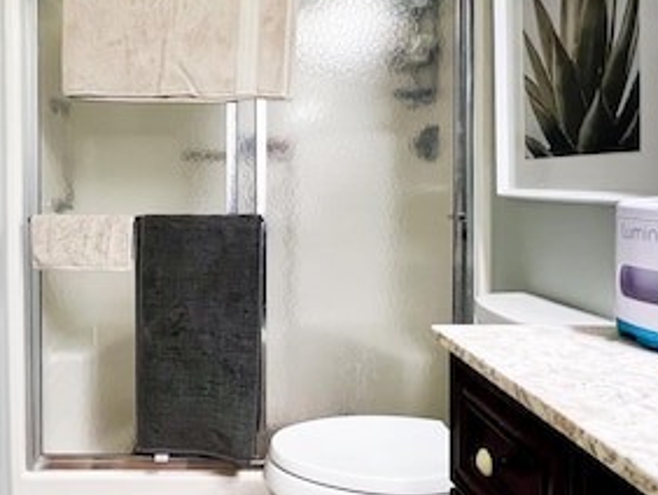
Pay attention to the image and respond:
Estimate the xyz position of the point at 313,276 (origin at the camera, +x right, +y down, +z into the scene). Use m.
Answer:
(-0.07, 0.09, 2.23)

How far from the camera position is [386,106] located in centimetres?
221

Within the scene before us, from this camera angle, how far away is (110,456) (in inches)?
85.1

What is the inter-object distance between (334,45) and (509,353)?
4.66 feet

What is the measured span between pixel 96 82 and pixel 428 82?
1056mm

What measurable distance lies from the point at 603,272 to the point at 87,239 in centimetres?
137

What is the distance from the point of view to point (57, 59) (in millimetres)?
2019

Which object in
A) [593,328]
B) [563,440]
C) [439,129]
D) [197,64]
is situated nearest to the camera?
[563,440]

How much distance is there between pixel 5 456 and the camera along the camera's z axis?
198 cm

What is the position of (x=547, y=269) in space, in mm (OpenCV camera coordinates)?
(537, 48, 1872)

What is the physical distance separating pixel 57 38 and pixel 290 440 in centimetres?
142

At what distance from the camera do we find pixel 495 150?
2080mm

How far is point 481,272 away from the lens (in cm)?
223

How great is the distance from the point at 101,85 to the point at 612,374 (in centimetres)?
151

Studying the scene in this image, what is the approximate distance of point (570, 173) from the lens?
5.44 ft

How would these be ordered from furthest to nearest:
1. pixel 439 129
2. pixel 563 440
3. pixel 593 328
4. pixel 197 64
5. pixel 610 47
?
pixel 439 129 > pixel 197 64 > pixel 610 47 > pixel 593 328 > pixel 563 440

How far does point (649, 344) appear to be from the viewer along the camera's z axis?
1.05 metres

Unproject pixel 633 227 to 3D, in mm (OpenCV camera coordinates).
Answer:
(417, -34, 1051)

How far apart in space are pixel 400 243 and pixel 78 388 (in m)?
1.16

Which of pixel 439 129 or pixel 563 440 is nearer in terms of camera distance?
pixel 563 440

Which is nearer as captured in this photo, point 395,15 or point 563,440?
point 563,440

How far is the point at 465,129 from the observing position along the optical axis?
2241mm

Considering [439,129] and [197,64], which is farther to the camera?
[439,129]
